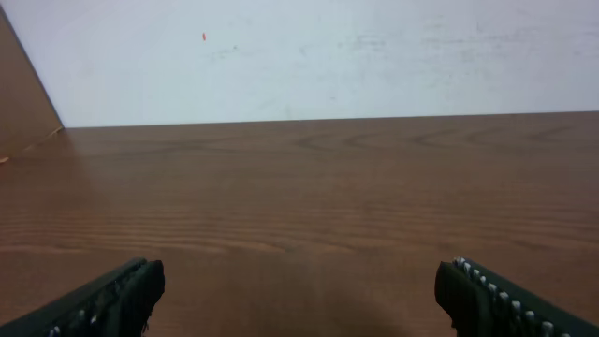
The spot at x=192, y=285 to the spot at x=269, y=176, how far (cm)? 19.5 cm
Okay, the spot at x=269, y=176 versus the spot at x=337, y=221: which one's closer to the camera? The spot at x=337, y=221
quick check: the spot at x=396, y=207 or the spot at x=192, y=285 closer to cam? The spot at x=192, y=285
